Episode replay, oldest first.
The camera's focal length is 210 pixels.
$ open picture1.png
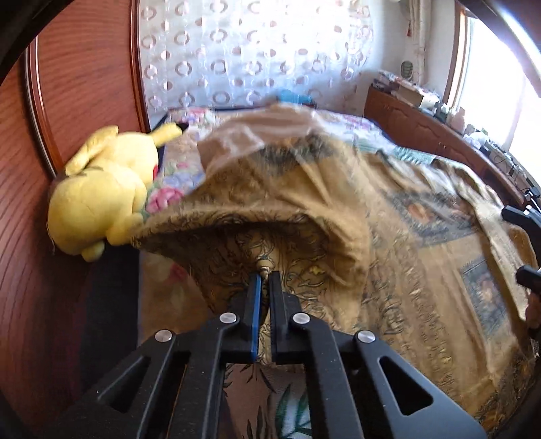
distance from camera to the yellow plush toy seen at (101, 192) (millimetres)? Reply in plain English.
Roughly 303 millimetres from the viewpoint.
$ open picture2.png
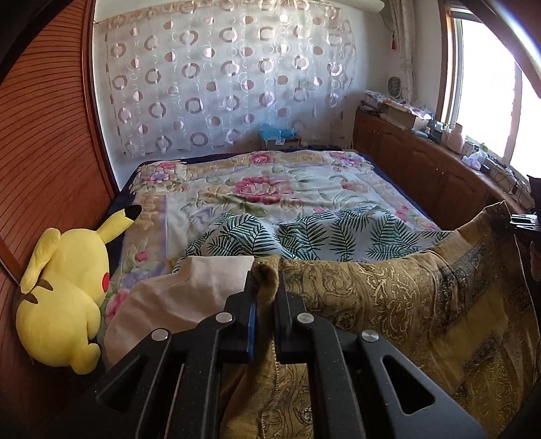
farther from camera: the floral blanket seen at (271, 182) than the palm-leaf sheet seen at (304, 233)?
yep
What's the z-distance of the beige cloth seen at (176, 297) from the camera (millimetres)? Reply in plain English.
The camera is 152 millimetres from the beige cloth seen at (176, 297).
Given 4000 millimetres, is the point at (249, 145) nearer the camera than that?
yep
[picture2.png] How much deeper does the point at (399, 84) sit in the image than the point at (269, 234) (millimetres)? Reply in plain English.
Just about 889 millimetres.
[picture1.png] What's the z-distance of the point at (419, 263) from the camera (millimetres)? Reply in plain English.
Maybe 154 millimetres.
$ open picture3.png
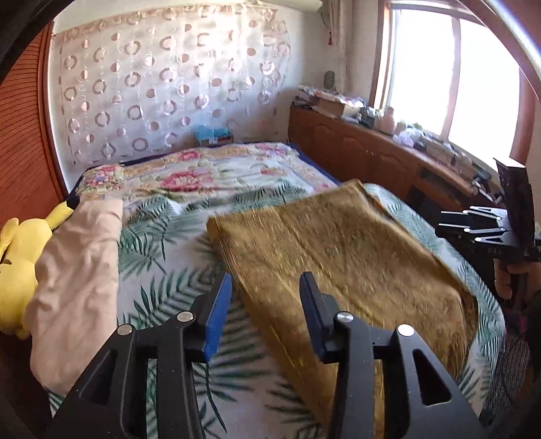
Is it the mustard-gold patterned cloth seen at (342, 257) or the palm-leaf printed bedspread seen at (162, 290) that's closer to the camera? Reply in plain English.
The palm-leaf printed bedspread is closer.
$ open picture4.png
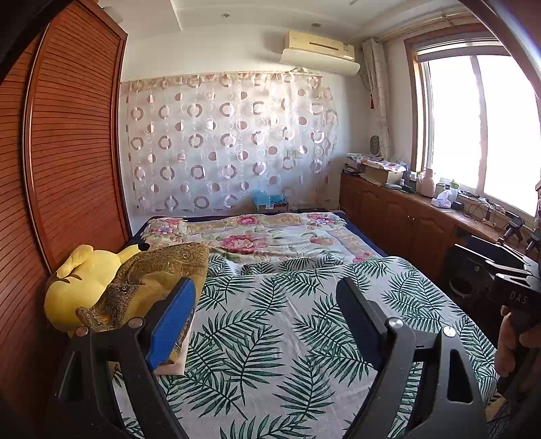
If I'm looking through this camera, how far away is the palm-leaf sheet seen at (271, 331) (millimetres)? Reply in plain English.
Estimated at 314 millimetres.
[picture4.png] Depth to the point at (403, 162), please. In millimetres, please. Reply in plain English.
Estimated at 1678 millimetres.
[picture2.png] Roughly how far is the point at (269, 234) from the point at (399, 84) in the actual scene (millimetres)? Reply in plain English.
Around 2164 millimetres.
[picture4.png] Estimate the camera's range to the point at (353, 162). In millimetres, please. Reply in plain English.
1996 millimetres or so.
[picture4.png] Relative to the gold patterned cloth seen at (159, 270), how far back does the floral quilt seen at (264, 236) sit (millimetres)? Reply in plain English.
Looks like 895 millimetres.
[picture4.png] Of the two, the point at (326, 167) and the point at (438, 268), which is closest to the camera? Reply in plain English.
Going with the point at (438, 268).
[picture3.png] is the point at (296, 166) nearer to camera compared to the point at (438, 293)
nope
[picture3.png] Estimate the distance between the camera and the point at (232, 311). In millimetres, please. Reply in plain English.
Depth: 194 millimetres.
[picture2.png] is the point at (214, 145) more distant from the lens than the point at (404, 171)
yep
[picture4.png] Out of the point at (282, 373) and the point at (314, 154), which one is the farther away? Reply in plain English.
The point at (314, 154), it's more distant.
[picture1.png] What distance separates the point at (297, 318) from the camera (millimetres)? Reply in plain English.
76 millimetres.
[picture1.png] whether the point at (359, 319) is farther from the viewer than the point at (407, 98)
nope
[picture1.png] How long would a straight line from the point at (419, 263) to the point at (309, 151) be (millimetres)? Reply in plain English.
Best guess: 156 millimetres.
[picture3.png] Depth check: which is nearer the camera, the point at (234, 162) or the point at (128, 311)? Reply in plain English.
Pretty sure it's the point at (128, 311).
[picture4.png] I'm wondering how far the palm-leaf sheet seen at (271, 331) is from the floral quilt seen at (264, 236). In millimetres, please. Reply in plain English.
That's roughly 948 millimetres.
